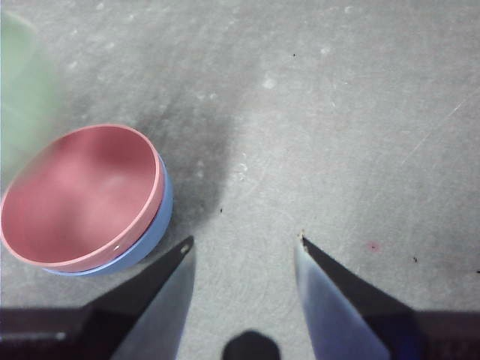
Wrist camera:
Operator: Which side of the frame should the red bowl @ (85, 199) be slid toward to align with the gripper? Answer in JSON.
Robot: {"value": "right"}
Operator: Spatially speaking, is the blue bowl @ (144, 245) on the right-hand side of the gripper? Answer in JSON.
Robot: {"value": false}
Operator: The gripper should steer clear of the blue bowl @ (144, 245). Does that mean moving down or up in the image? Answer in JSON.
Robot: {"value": "up"}
